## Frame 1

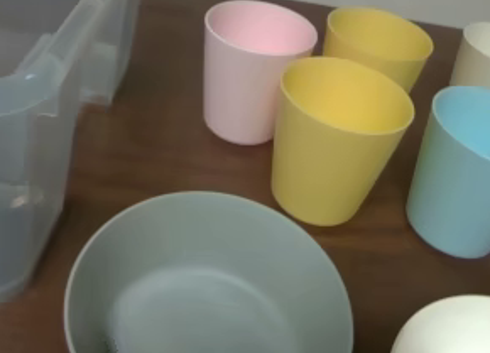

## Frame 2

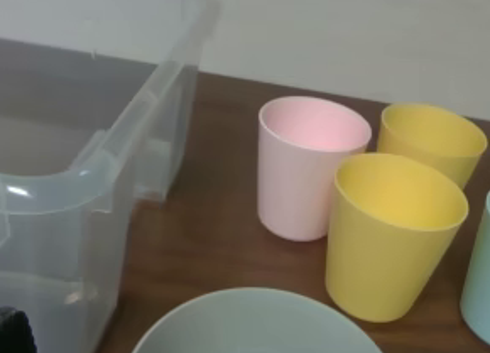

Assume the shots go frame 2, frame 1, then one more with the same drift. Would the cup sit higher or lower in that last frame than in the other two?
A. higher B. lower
A
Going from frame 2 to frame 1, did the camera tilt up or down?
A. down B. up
A
